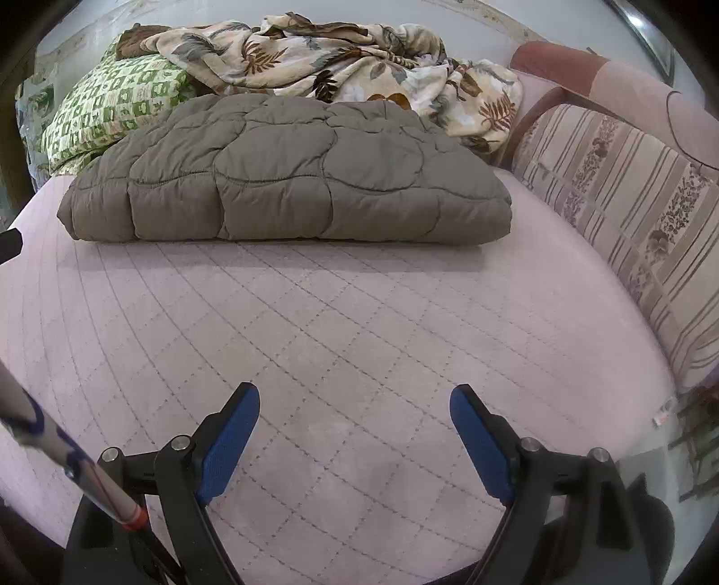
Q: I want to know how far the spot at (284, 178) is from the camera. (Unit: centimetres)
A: About 20.6 centimetres.
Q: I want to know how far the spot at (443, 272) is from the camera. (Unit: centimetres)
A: About 27.5 centimetres.
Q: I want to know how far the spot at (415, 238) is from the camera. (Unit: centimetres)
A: About 26.7 centimetres.
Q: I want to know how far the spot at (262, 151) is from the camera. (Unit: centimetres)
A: About 20.7 centimetres.
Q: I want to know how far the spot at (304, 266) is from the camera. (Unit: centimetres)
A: About 25.0 centimetres.
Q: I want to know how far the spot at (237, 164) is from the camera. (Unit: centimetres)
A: About 19.8 centimetres.
